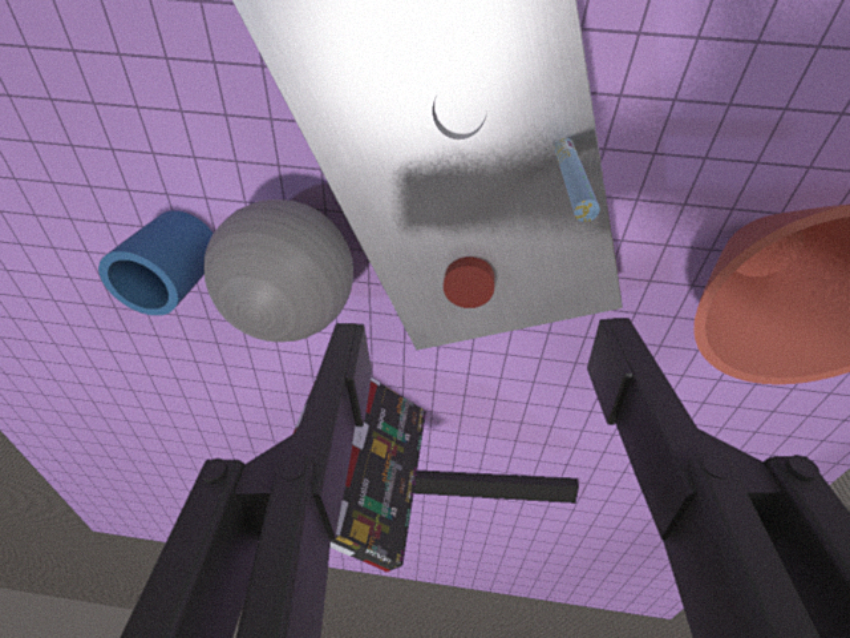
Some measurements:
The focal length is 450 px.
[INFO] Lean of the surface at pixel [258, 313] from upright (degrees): 84
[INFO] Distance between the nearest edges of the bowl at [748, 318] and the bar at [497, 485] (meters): 0.172
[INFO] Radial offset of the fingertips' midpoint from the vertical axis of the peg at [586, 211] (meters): 0.040
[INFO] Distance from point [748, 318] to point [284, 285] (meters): 0.214
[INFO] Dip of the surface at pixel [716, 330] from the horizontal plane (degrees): 61
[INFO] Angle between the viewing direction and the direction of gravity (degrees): 40
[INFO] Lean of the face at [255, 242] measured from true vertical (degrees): 36
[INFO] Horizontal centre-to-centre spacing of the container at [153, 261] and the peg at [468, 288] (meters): 0.159
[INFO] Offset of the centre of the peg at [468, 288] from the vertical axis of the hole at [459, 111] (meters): 0.073
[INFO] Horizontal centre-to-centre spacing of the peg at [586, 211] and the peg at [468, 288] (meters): 0.068
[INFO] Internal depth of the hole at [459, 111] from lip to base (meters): 0.006
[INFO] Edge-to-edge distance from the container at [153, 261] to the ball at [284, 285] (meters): 0.018
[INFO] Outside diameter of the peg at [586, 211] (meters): 0.007
